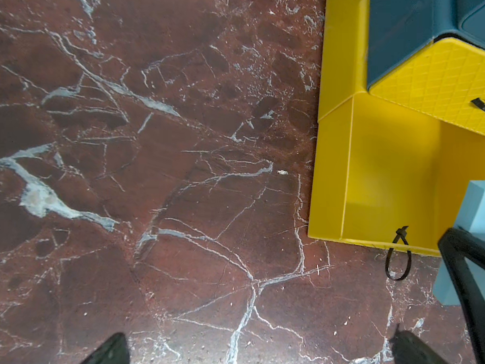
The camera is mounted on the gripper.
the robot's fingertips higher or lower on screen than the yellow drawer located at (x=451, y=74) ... lower
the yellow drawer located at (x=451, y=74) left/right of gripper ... right
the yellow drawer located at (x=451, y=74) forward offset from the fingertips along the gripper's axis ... 14 cm
